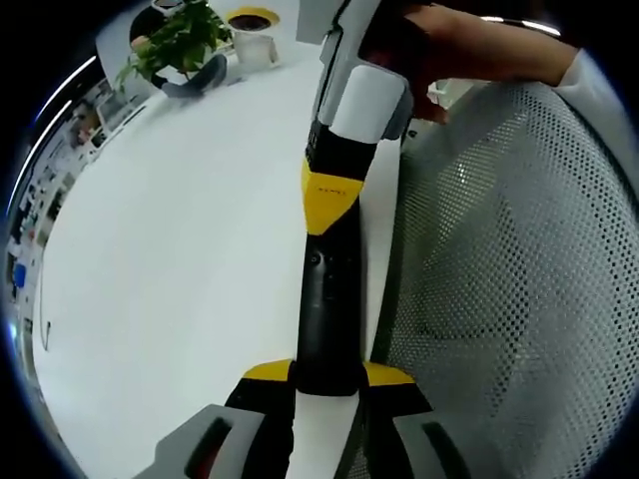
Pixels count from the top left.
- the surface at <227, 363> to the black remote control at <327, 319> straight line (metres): 0.081
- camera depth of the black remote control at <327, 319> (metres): 0.121
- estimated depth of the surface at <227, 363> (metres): 0.122
